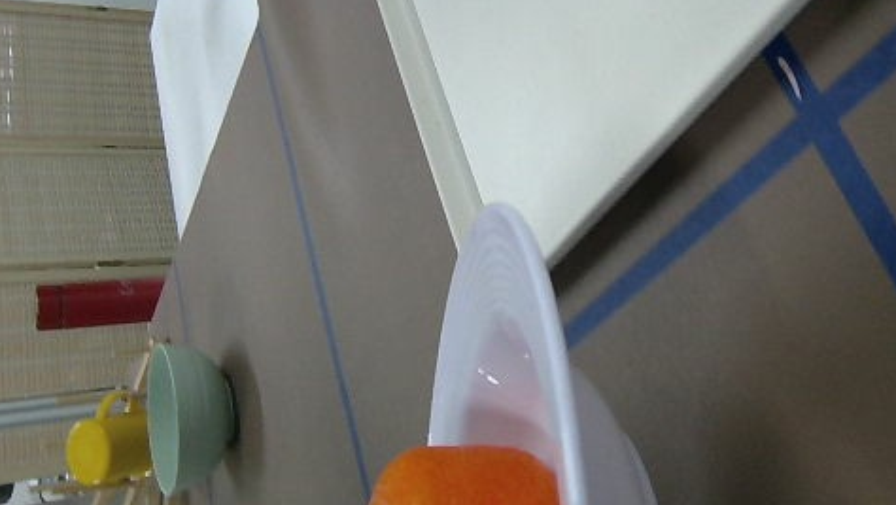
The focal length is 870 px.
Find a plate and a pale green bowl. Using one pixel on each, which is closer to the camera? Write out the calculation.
Plate: pixel (505, 384), depth ≈ 26.4 cm
Pale green bowl: pixel (191, 400), depth ≈ 75.1 cm
Compare the depths: 26.4 < 75.1
Answer: plate
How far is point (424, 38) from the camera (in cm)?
46.2
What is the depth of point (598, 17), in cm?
33.6
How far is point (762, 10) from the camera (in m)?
0.27
